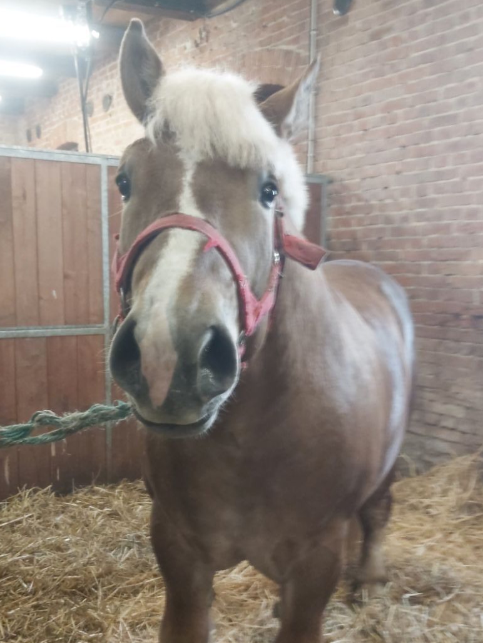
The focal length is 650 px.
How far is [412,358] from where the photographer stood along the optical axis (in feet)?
8.71

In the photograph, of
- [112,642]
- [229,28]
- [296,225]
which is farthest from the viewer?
[229,28]

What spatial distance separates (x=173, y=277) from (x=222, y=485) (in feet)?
1.94

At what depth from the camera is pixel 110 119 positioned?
8239 mm

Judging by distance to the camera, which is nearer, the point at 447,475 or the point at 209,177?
the point at 209,177

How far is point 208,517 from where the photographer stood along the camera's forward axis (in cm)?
145

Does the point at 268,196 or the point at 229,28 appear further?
the point at 229,28

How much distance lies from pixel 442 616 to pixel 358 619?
32cm

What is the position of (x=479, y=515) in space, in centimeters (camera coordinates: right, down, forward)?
(127, 104, 339)

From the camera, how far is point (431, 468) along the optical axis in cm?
397

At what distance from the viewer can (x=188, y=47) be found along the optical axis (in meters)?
6.85

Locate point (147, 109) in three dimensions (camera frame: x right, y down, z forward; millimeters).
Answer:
(-186, -416, 1321)

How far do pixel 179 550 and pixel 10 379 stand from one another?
228cm

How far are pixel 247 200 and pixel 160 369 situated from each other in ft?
1.31

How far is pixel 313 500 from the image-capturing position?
4.69 feet

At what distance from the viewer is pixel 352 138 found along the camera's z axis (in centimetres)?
458

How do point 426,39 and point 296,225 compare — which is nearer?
point 296,225

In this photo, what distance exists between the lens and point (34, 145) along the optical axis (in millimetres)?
11267

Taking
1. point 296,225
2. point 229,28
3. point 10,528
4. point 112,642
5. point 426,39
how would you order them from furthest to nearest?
point 229,28
point 426,39
point 10,528
point 112,642
point 296,225

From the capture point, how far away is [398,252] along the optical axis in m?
4.22

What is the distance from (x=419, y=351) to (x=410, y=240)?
70cm

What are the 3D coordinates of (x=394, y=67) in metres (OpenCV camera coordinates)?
(0.97, -1.61, 4.27)

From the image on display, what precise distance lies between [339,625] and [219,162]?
1799 millimetres
